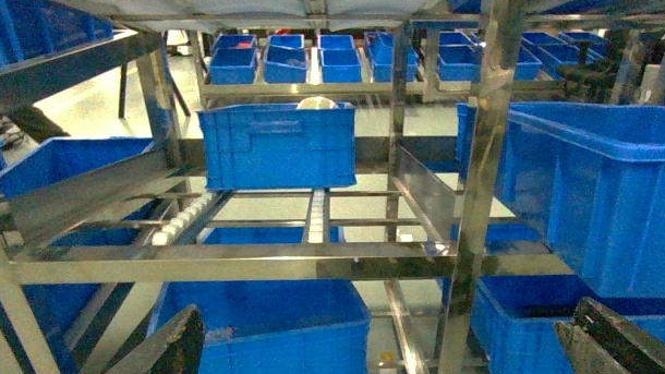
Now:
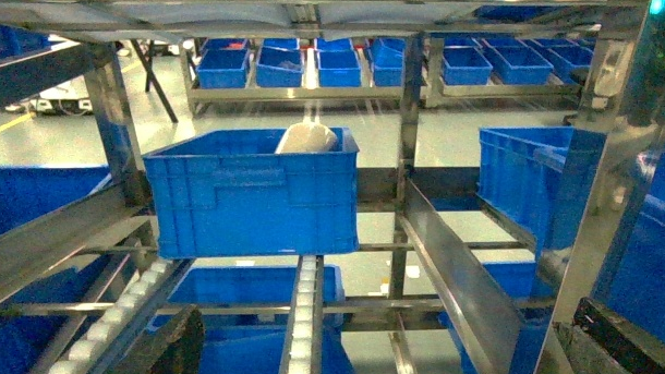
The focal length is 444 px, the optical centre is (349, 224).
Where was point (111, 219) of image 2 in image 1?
[156, 175]
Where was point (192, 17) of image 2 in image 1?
[235, 10]
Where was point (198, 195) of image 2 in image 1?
[237, 141]
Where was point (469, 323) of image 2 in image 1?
[435, 225]
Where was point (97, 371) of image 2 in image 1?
[178, 244]
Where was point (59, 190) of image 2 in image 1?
[108, 157]
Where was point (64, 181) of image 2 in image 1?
[113, 150]
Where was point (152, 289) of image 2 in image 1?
[204, 207]
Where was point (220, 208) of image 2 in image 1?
[253, 151]
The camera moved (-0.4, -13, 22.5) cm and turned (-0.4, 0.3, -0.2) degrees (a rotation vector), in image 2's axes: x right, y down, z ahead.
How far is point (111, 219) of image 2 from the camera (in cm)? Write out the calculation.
Match in image 1: (156, 175)
Lens distortion: small
Without the rotation = (156, 175) rotated by (0.4, -0.3, 0.2) degrees = (153, 171)
Disparity in y = 171 − 219 = -48 px
Pixels from centre = 171 − 224 = -53 px
Depth = (focal length × move down − pixels from centre × move ahead) / disparity = (444 × (-13) − (-53) × 22.5) / (-48) = (-5772 − (-1192.5)) / (-48) = -4579.5 / (-48) = 95.4 cm
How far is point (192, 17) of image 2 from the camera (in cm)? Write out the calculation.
Match in image 1: (235, 10)
Lens distortion: small
Without the rotation = (235, 10) rotated by (0.4, -0.3, 0.2) degrees = (233, 5)
Disparity in x = 233 − 192 = 41 px
Pixels from centre = 233 − 349 = -116 px
Depth = (focal length × move right − pixels from centre × move ahead) / disparity = (444 × (-0.4) − (-116) × 22.5) / 41 = (-177.6 − (-2610)) / 41 = 2432.4 / 41 = 59.3 cm
